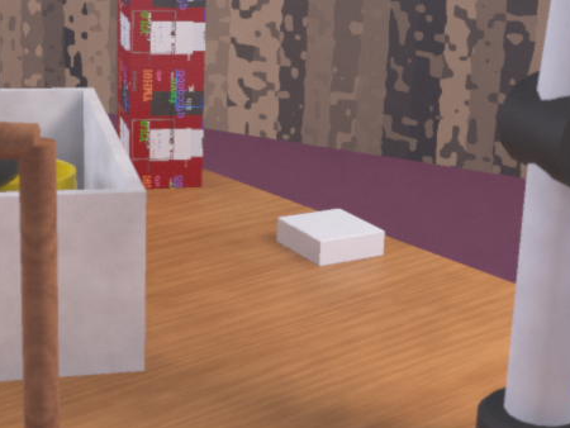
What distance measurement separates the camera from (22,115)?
1.045 m

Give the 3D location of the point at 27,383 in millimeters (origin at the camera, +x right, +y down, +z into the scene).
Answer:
(-97, 64, 486)

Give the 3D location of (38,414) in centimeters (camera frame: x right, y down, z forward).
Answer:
(-9.4, 7.6, 48.8)

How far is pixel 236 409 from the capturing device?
2.536 feet

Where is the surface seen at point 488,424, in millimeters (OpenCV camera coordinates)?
(111, 116, 697)

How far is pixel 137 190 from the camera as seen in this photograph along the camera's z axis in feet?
2.579

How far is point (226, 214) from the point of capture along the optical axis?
1139 millimetres

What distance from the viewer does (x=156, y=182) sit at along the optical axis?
1.204 meters

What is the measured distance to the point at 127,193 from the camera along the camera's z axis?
78.2 centimetres

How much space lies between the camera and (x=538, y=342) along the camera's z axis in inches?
26.68

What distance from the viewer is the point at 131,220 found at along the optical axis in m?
0.788

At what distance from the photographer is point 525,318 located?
2.233 ft
